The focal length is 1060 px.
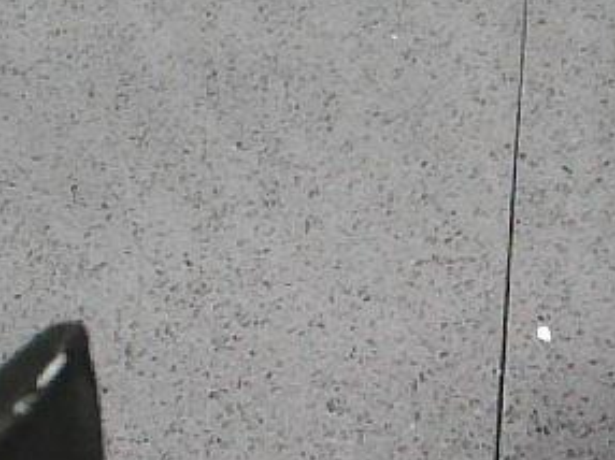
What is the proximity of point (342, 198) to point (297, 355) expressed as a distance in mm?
61

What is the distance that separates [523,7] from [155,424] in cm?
21.1

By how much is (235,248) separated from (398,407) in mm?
86

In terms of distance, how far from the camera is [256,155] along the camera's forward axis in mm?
416

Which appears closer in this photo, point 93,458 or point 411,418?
point 93,458

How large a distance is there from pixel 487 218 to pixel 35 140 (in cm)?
18.8

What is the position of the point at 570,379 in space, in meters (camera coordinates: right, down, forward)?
(0.088, 0.049, 0.356)

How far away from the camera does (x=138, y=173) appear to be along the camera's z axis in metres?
0.424

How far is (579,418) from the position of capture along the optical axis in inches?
13.83

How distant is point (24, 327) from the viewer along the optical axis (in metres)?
0.408

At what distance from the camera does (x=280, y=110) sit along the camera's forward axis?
16.61 inches

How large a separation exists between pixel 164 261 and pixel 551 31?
6.89 inches

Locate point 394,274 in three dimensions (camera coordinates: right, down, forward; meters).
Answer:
(0.031, 0.016, 0.384)

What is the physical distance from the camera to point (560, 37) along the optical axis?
0.408 meters

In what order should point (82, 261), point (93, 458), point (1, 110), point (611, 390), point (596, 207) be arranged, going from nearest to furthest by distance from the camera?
point (93, 458), point (611, 390), point (596, 207), point (82, 261), point (1, 110)

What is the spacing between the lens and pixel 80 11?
463mm

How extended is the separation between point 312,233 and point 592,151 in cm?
10.8

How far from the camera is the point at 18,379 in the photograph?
10.3 cm

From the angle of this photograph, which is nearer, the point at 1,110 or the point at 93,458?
the point at 93,458

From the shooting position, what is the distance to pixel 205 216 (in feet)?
1.345

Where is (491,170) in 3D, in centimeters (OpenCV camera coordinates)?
(6.9, -2.2, 39.2)

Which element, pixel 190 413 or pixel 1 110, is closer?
pixel 190 413

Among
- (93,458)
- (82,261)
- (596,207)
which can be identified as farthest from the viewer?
(82,261)
